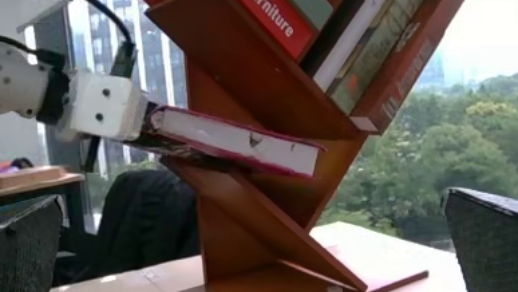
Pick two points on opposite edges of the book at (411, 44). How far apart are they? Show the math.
Physical span: about 3.4 cm
Opposite edges: (401, 38), (430, 57)
Apparent span = sqrt((430 - 401)^2 + (57 - 38)^2) = 35 px
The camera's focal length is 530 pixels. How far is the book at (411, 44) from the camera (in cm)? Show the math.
Depth = focal length * physical span / apparent span = 530 * 3.4 / 35 = 51.5 cm
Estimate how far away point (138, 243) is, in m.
0.936
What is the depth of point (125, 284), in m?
0.710
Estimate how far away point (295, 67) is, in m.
0.507
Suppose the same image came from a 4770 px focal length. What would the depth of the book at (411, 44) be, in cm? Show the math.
Depth = focal length * physical span / apparent span = 4770 * 3.4 / 35 = 463.4 cm
